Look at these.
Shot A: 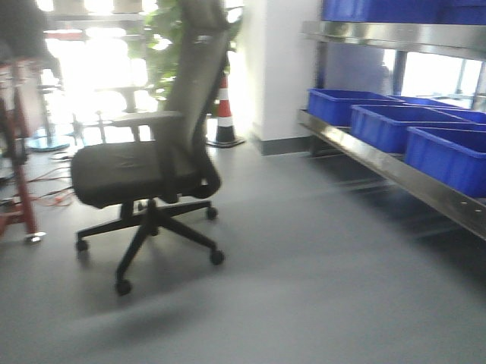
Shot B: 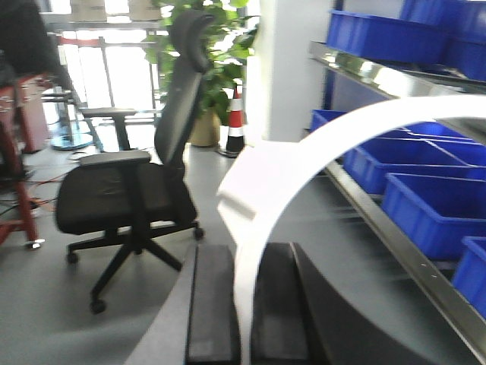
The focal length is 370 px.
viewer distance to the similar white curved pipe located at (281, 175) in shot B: 0.09 meters
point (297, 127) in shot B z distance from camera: 2.47 meters
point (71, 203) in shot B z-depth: 1.48 meters
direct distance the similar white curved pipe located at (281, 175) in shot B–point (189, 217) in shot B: 1.43 meters
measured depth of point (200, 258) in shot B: 0.10 meters
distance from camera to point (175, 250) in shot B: 1.82 meters
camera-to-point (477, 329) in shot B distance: 0.98 meters
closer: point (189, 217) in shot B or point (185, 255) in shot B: point (189, 217) in shot B
